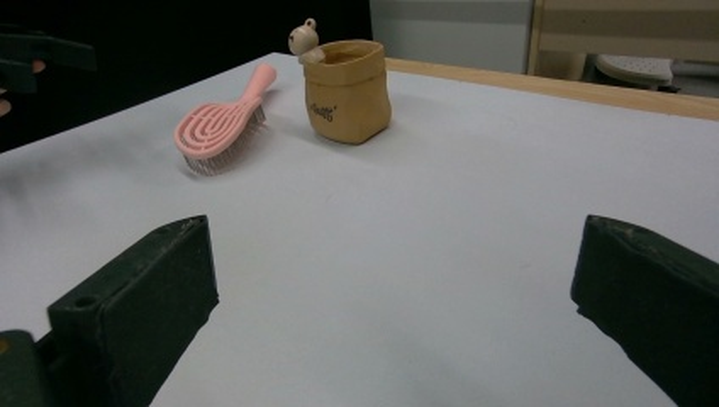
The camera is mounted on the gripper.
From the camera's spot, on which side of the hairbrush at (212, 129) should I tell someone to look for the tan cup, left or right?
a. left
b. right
b
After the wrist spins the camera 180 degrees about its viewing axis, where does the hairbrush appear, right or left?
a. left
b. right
b
